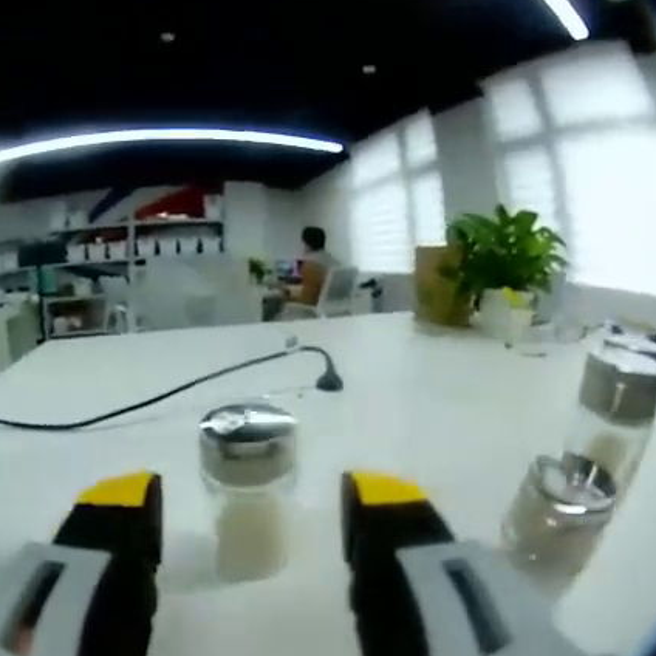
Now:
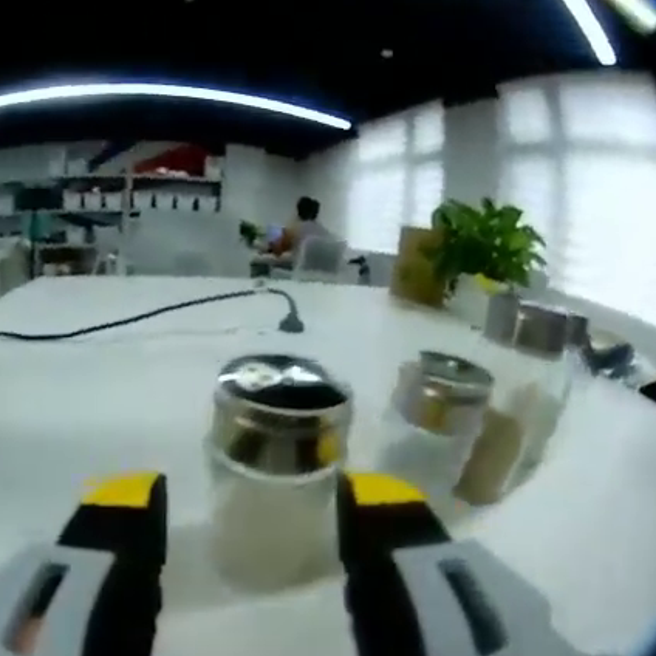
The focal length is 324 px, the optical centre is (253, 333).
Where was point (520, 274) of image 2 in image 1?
[542, 279]
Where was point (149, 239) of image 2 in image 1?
[156, 286]
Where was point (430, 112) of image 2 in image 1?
[419, 122]
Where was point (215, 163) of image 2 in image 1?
[214, 202]
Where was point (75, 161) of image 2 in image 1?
[75, 213]
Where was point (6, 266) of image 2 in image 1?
[16, 324]
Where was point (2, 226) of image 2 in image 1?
[9, 282]
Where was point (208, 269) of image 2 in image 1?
[221, 315]
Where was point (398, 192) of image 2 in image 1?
[399, 209]
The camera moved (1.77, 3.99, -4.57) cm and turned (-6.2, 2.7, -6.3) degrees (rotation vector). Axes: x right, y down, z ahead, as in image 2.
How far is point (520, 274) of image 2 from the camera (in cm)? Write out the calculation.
Same point in image 1: (542, 279)
Lens distortion: too large to triangulate
Depth by eye ≈ 67.6 cm
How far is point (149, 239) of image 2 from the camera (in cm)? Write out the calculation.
Same point in image 1: (156, 286)
Lens distortion: too large to triangulate
Depth by eye ≈ 134.3 cm
